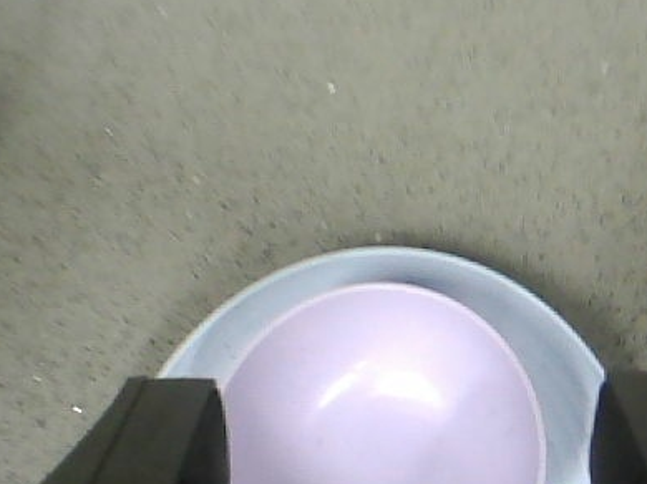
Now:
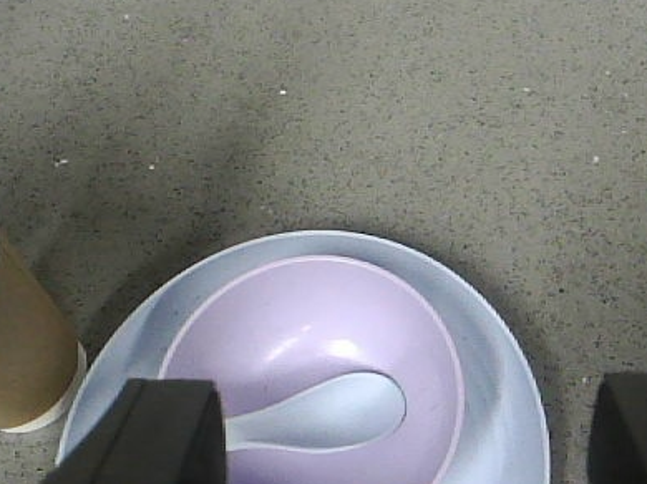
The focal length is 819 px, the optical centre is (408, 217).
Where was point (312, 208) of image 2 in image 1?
[369, 218]
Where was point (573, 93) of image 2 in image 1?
out of view
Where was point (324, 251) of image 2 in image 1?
[381, 273]
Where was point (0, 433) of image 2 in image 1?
hidden
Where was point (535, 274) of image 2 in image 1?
[623, 286]
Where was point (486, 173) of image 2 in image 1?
[562, 168]
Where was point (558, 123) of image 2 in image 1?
[643, 105]
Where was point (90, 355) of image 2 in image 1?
hidden
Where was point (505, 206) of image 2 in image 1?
[585, 207]
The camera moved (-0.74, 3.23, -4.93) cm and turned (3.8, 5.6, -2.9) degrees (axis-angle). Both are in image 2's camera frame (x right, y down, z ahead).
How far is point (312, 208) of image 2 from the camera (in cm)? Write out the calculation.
Same point in image 1: (369, 218)
Lens distortion: small
Corrected for the turn = (369, 218) rotated by (-3.8, -5.6, 2.9) degrees = (287, 269)
Disparity in y = 269 - 208 = 61 px
Pixels from centre = 269 - 217 = 52 px
Depth = (focal length * move down - pixels from centre * move ahead) / disparity = (819 * 3.23 - 52 * (-4.93)) / 61 = (2645.37 - (-256.36)) / 61 = 2901.73 / 61 = 47.6 cm
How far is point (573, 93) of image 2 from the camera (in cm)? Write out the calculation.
Same point in image 1: out of view, so can't triangulate
Depth ≈ 50.6 cm
